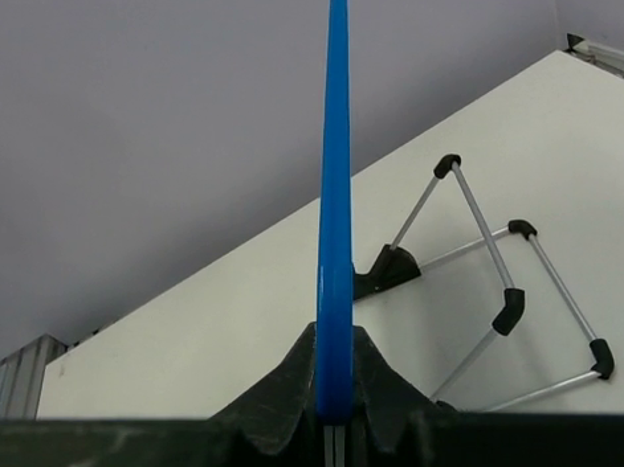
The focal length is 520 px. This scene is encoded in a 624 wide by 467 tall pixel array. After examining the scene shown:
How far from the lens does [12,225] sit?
588mm

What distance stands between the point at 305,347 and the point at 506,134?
0.474 m

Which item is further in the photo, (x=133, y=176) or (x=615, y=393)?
(x=133, y=176)

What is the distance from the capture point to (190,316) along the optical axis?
0.567 m

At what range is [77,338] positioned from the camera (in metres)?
0.692

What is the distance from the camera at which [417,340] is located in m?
0.404

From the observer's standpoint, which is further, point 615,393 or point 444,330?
point 444,330

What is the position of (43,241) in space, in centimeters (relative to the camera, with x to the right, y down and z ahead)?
(-30.7, 1.0, 60.8)

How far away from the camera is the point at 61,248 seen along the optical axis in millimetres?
619

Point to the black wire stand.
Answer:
(509, 310)

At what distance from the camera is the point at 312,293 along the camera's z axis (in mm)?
500

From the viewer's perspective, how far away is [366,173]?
0.598 meters

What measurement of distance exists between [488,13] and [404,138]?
0.555ft

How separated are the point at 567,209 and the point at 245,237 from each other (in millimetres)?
389

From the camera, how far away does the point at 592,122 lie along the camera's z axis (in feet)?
1.583

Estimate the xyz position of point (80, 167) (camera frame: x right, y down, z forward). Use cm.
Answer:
(-24.8, -7.1, 57.4)

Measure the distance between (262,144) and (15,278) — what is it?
0.332m

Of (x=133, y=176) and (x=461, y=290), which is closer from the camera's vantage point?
(x=461, y=290)
